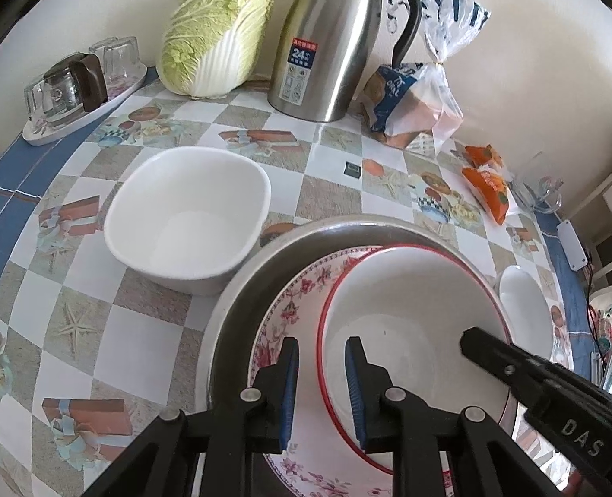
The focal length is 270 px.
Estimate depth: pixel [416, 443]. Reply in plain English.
I'd estimate 5.1 cm.
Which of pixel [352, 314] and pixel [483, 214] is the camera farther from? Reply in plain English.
Pixel [483, 214] is deeper.
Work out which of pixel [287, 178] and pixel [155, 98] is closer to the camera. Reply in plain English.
Pixel [287, 178], I think.
